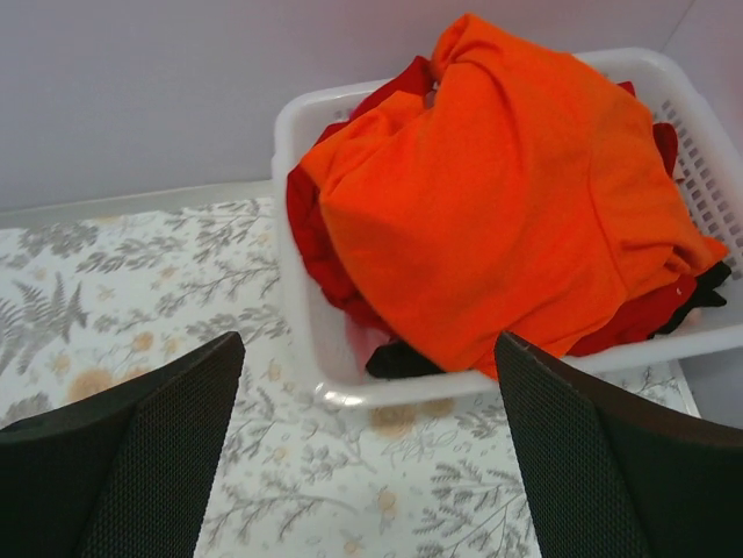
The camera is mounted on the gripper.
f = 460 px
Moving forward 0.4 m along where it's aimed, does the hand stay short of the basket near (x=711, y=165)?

No.

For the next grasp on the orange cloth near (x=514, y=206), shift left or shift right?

Right.

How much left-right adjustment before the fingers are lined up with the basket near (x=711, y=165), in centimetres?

26.3 cm to the right.

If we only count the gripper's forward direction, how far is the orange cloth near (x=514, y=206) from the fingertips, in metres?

0.112 m.

